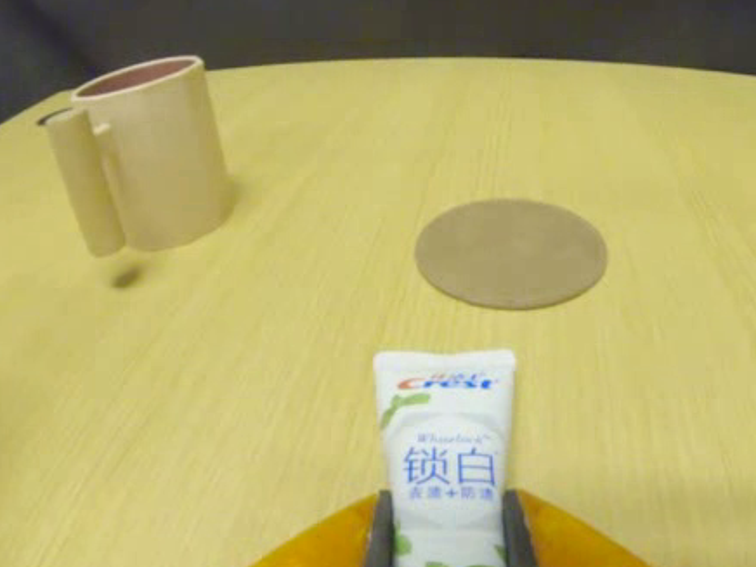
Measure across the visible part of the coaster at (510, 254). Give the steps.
Physical size ≈ 9.1 cm
Edge pixels: (415, 254), (607, 254)
Size in the image = 607 - 415 = 192 px
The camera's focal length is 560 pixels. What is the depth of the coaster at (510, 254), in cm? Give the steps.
Depth = focal length * physical size / size in the image = 560 * 9.1 / 192 = 26.5 cm
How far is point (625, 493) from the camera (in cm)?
15.2
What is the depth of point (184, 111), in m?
0.236
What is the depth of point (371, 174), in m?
0.337
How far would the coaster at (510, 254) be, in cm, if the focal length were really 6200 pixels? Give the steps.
Depth = focal length * physical size / size in the image = 6200 * 9.1 / 192 = 293.9 cm
